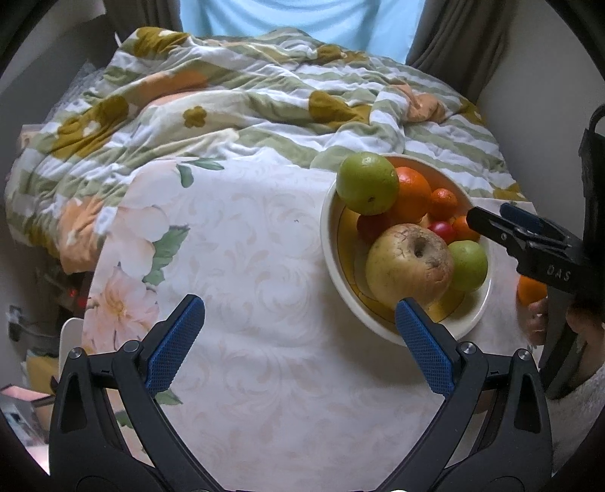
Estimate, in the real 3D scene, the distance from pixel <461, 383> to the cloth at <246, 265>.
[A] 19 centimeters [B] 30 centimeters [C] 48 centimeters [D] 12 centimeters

A

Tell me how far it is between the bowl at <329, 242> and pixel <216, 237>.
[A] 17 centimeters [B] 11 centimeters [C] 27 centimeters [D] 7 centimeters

B

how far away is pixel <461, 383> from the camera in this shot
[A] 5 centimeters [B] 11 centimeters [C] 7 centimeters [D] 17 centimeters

A

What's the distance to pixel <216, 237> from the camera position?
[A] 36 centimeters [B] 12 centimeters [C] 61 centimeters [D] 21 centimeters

D

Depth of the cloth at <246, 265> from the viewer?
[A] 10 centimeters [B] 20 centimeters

B

